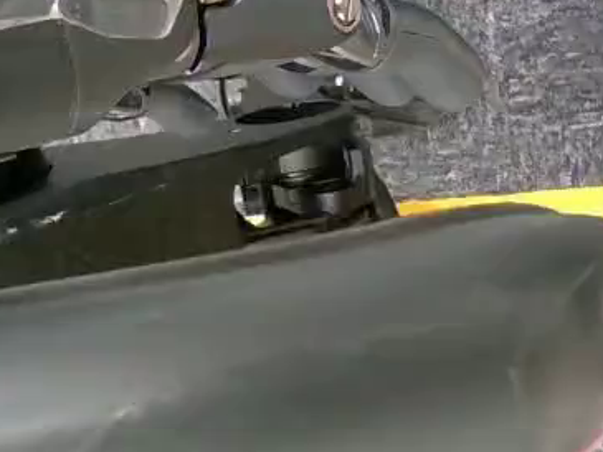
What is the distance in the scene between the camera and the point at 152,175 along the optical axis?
22.1 centimetres

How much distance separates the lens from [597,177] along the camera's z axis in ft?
1.989

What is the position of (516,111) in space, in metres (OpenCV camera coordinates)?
(0.185, -0.098, 0.615)

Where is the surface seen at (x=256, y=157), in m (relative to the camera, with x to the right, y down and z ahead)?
(-0.016, -0.024, 0.249)

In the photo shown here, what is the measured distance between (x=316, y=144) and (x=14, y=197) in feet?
0.376

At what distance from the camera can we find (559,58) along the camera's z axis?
0.589 metres

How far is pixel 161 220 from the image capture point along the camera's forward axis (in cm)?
22.4

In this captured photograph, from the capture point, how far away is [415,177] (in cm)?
66.8

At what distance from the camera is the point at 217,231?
0.784 feet

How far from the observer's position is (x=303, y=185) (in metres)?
0.274

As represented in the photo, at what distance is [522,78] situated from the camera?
0.605 metres

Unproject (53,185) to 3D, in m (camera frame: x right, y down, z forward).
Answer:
(-0.072, -0.012, 0.208)

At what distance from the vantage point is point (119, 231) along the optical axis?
21.4 centimetres
